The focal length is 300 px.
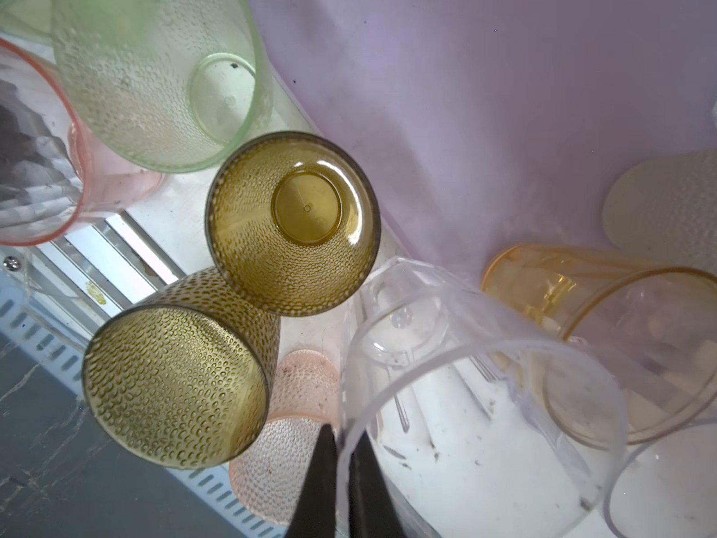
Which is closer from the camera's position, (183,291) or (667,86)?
(183,291)

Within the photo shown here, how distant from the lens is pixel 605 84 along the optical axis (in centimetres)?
18.9

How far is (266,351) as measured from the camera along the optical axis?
5.12 inches

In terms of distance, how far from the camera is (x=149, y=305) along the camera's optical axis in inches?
4.25

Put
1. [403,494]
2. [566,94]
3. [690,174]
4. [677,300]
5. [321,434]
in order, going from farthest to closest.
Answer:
[566,94]
[690,174]
[677,300]
[403,494]
[321,434]

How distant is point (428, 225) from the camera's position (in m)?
0.204

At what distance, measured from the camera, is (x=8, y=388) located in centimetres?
21.1

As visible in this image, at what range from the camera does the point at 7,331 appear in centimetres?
19.9

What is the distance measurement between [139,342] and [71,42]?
12.0 cm

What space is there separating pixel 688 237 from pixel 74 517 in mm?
482

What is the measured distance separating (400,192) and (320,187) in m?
0.052

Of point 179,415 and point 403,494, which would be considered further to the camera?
point 179,415

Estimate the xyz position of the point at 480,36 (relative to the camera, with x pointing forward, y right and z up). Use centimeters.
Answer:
(17.6, 6.9, 12.4)

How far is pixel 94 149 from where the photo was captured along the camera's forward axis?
11.0 centimetres

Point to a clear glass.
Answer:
(475, 372)

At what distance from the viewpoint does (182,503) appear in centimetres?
25.6

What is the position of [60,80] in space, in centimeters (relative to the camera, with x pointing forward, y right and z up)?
(10.2, -10.8, 6.4)

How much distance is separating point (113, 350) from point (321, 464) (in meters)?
0.113
